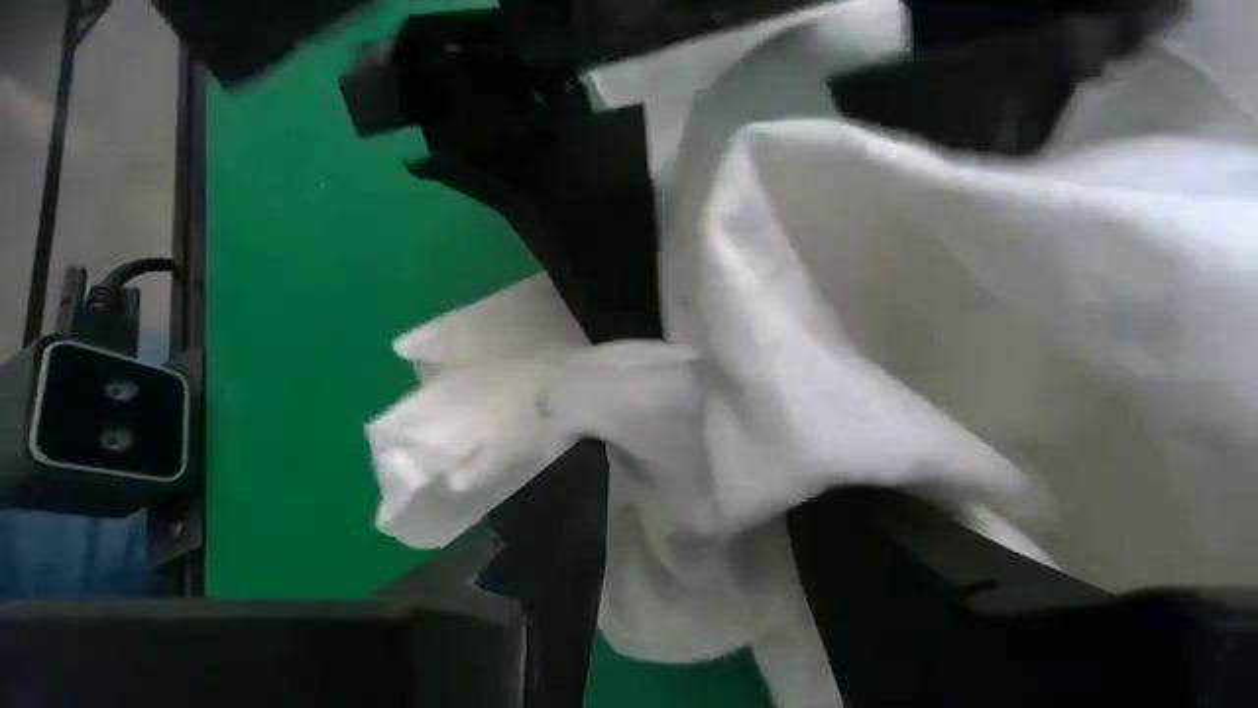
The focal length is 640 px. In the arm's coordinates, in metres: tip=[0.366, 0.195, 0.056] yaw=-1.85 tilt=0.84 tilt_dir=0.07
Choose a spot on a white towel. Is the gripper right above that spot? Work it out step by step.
White towel: pixel (688, 492)
Going straight down, the gripper lands at: (693, 465)
Gap right in the image ≈ -0.002 m
Gap up in the image ≈ -0.003 m
Image right, in the arm's axes = (cos(yaw), sin(yaw)) = (cos(-1.85), sin(-1.85)) = (-0.276, -0.961)
Image up, in the arm's axes = (-sin(yaw), cos(yaw)) = (0.961, -0.276)
Move = gap right × image right + gap up × image up = -0.002 × (-0.276, -0.961) + (-0.003) × (0.961, -0.276) = (-0.002, 0.003) m
Goal = tip + move = (0.366, 0.195) + (-0.002, 0.003) = (0.364, 0.198) m
Distance to move = √((-0.002)² + 0.003²) = 0.004 m
Lined up (within 0.02 m)? 0.004 < 0.02, so yes
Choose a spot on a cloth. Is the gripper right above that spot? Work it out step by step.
Cloth: pixel (944, 295)
Going straight down, the gripper lands at: (693, 465)
Gap right in the image ≈ 0.043 m
Gap up in the image ≈ 0.022 m
Image right, in the arm's axes = (cos(yaw), sin(yaw)) = (cos(-1.85), sin(-1.85)) = (-0.276, -0.961)
Image up, in the arm's axes = (-sin(yaw), cos(yaw)) = (0.961, -0.276)
Move = gap right × image right + gap up × image up = 0.043 × (-0.276, -0.961) + 0.022 × (0.961, -0.276) = (0.009, -0.047) m
Goal = tip + move = (0.366, 0.195) + (0.009, -0.047) = (0.375, 0.148) m
Distance to move = √(0.009² + (-0.047)²) = 0.048 m
Lined up (within 0.02 m)? 0.048 ≥ 0.02, so no
